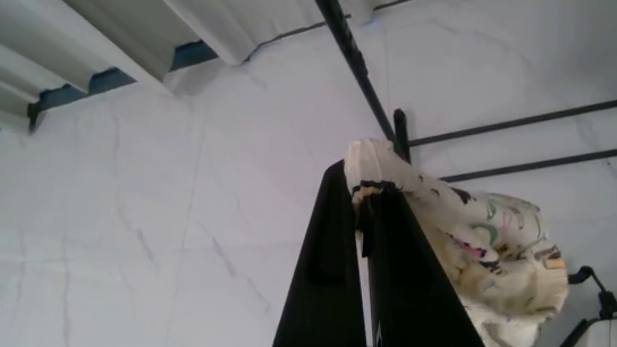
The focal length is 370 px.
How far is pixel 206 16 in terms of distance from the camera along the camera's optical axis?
4.550 feet

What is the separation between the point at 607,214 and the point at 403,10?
95.2 centimetres

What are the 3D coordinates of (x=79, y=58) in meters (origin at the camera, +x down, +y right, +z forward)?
(-0.502, -0.996, 1.661)

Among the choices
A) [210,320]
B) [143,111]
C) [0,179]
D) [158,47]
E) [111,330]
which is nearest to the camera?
[210,320]

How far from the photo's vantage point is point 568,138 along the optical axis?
0.978 metres

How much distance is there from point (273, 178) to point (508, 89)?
0.807 m

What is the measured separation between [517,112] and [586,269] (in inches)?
18.25

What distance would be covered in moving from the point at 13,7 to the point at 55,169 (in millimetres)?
776

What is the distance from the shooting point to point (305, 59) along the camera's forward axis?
1483 mm

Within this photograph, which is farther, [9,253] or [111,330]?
[9,253]

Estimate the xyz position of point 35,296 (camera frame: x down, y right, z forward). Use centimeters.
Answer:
(51.5, -113.7, 157.5)

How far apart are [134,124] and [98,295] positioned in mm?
751

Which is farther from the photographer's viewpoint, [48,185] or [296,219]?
[48,185]

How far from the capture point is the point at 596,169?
92.4cm

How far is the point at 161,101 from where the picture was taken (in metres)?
1.706

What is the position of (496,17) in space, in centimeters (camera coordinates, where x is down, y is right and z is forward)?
(-51.9, 62.4, 121.7)

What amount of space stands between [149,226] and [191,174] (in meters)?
0.257

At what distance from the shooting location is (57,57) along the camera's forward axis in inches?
63.83

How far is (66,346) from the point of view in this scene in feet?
4.612

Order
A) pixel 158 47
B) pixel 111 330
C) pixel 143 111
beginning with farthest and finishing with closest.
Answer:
pixel 143 111 → pixel 158 47 → pixel 111 330

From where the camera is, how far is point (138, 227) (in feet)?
4.850

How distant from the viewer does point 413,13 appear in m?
1.361

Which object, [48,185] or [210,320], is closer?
[210,320]
